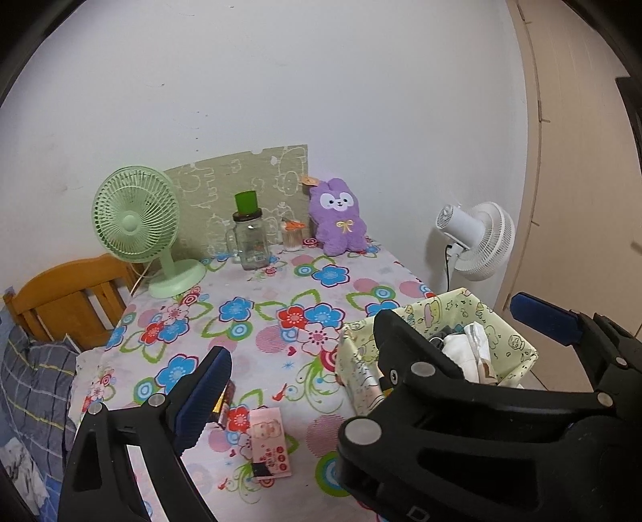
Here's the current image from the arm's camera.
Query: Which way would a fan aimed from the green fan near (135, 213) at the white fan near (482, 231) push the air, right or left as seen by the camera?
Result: right
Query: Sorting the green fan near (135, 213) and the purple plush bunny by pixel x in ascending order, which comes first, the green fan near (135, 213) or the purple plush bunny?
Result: the green fan
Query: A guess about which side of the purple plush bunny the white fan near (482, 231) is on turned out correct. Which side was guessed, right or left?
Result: right
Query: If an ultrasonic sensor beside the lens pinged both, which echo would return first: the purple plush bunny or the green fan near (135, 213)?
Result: the green fan
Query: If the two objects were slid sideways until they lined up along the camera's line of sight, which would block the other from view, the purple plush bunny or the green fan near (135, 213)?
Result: the green fan
